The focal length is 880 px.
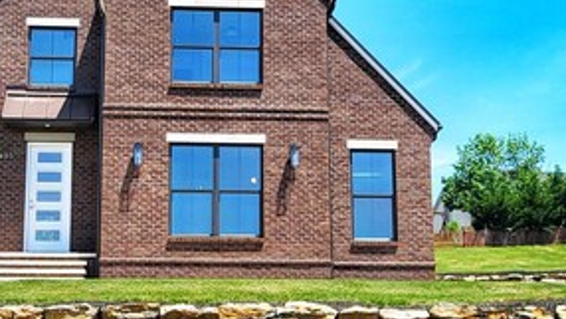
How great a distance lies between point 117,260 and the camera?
737 inches

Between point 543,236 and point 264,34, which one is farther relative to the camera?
point 543,236

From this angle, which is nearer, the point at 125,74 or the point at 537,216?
the point at 125,74

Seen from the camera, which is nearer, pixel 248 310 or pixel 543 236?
pixel 248 310

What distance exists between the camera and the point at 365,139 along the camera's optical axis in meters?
21.2

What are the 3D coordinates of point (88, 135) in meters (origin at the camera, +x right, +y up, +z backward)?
(-4.62, 0.56, -20.46)

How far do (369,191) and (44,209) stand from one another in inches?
302

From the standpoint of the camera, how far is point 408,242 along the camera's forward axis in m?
21.1

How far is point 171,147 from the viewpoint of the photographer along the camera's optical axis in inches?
759

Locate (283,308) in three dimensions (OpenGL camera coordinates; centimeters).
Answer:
(0, -225, -1358)

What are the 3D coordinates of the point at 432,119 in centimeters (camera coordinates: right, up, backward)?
(351, 96, -2151)

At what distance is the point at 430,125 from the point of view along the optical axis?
21.5 metres

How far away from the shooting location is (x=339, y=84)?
21294mm

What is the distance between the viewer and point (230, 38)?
19.8 metres

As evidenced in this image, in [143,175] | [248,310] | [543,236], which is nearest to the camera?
[248,310]

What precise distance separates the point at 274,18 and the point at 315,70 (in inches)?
59.0

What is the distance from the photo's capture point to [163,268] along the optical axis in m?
18.9

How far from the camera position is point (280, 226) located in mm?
19415

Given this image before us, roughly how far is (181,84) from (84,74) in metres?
2.94

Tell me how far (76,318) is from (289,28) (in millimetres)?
9246

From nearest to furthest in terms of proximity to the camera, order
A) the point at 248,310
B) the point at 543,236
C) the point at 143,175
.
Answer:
the point at 248,310
the point at 143,175
the point at 543,236

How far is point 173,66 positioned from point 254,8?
7.46 feet

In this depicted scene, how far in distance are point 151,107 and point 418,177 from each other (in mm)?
6635
